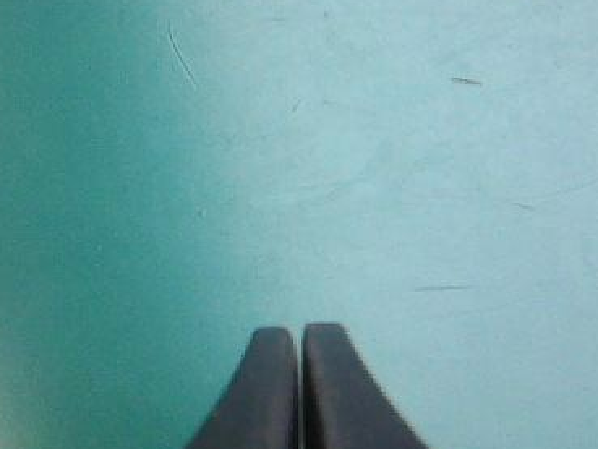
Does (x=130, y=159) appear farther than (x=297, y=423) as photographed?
Yes

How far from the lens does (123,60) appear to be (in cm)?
23.7

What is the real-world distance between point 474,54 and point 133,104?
10.4cm

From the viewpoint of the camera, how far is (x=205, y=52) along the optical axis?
239 mm

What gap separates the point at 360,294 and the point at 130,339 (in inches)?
2.54

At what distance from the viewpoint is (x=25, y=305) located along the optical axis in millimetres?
221

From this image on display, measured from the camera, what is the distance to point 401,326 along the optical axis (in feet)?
0.74

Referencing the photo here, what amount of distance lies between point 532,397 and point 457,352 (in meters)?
0.02

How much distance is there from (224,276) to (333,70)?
70 mm

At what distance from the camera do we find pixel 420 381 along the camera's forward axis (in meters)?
0.22

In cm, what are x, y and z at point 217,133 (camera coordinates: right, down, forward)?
(-2.4, -2.7, 23.4)

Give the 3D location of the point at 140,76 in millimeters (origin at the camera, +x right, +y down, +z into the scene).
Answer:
(-47, -44, 236)

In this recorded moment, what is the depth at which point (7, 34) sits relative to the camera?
9.33 inches

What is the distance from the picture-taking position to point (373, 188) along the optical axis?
23.3 cm

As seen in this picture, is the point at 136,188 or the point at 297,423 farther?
the point at 136,188

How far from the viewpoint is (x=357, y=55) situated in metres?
0.24

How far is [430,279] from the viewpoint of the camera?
228 millimetres

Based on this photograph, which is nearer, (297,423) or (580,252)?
(297,423)

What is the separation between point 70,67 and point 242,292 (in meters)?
0.09

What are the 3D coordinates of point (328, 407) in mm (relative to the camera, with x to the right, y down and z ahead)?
(3, 21, 93)

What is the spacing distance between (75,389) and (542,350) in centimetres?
12.7
